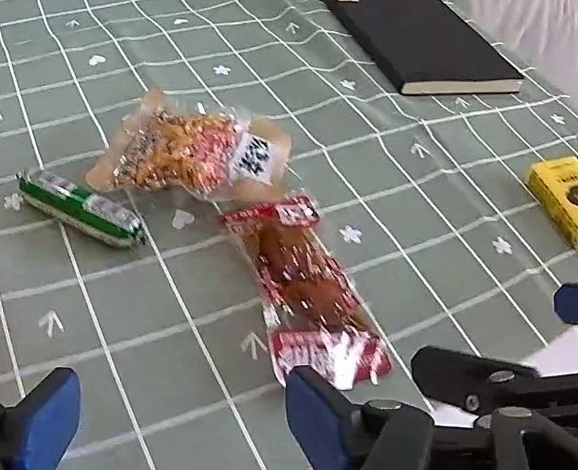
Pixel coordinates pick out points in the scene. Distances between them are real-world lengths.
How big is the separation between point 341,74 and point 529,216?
0.198m

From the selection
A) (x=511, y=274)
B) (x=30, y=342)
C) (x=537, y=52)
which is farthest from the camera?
(x=537, y=52)

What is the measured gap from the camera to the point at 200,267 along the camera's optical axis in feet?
1.103

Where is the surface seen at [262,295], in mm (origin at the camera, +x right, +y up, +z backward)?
(-14, -33, -326)

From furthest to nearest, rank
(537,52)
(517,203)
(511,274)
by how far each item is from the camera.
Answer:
1. (537,52)
2. (517,203)
3. (511,274)

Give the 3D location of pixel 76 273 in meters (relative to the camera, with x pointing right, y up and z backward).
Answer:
(-0.118, -0.022, -0.318)

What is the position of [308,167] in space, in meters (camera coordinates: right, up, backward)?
(0.014, 0.046, -0.410)

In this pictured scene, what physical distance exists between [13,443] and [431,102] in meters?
0.467

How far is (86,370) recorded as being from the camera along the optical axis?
0.915 ft

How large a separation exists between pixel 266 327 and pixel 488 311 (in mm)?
141

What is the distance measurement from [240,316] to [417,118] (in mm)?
242

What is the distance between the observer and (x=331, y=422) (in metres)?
0.111

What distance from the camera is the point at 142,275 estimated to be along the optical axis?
1.068 ft

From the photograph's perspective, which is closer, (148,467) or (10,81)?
(148,467)

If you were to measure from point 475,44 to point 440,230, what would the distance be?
26.8 centimetres

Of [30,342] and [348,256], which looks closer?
[30,342]

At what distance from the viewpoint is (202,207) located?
1.205 ft

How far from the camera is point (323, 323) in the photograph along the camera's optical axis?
298 mm

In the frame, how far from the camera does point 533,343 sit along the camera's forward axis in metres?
0.339

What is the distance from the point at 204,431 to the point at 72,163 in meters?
0.204

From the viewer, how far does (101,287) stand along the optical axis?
0.315 metres

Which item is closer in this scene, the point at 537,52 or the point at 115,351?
the point at 115,351

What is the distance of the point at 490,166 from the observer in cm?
44.7
